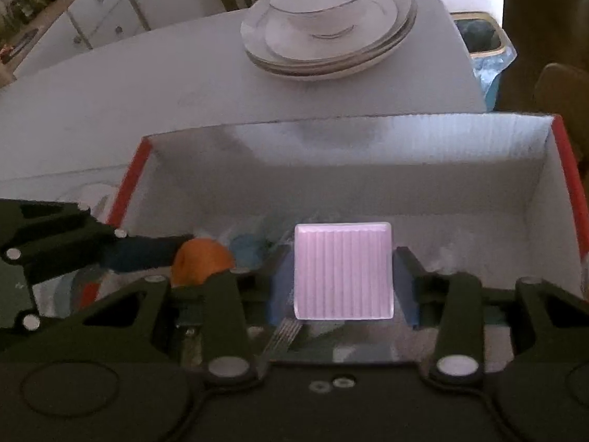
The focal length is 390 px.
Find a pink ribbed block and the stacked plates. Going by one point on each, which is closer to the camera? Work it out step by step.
Pink ribbed block: pixel (344, 271), depth ≈ 14.4 cm
Stacked plates: pixel (327, 48), depth ≈ 40.6 cm
Depths: 14.4 < 40.6
Closer to the camera: pink ribbed block
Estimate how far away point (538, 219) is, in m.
0.240
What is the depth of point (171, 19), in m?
1.275
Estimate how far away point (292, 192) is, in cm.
29.3
